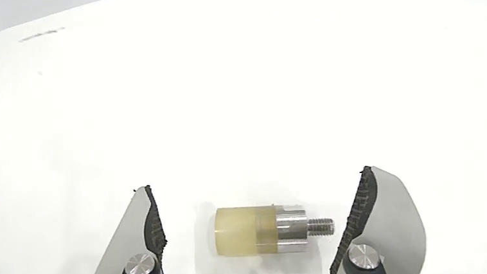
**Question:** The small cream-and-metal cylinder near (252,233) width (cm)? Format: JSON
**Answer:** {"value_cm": 2.4}

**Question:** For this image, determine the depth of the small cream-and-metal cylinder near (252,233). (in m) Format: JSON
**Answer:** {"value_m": 0.153}

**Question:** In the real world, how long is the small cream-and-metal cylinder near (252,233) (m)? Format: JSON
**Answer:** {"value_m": 0.062}

